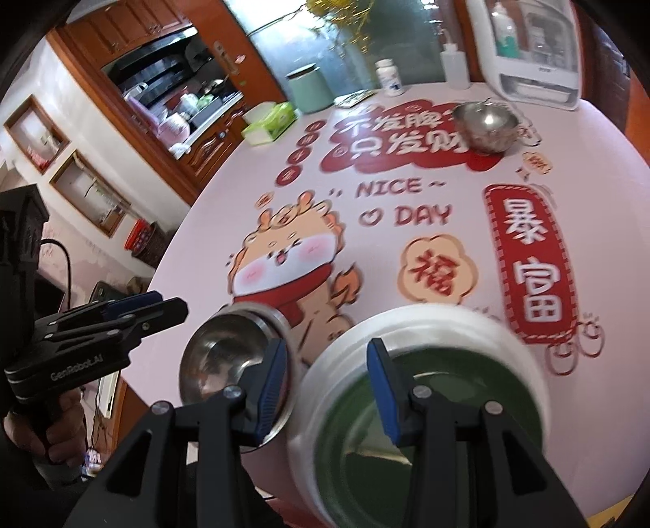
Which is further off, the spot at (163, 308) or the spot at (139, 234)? the spot at (139, 234)
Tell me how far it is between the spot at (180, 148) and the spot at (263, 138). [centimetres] Roughly 91.6 cm.
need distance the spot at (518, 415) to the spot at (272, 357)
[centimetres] 17.7 cm or so.
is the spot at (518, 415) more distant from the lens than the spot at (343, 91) no
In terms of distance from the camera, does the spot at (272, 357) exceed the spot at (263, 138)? no
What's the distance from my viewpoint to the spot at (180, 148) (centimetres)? I'd estimate 108.3 cm.
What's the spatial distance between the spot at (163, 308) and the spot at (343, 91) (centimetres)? Just about 77.2 cm.
